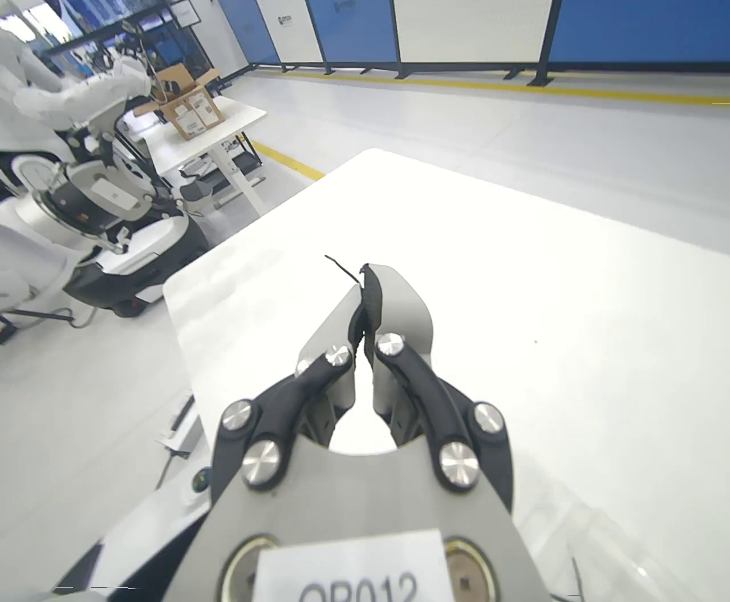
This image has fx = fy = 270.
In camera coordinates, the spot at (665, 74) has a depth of 1.433 m.
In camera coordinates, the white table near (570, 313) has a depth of 0.293 m.
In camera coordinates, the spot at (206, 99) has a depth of 1.236 m.
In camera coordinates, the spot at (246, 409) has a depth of 0.075 m.
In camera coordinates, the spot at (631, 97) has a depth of 1.423 m.
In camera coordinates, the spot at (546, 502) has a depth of 0.213 m.
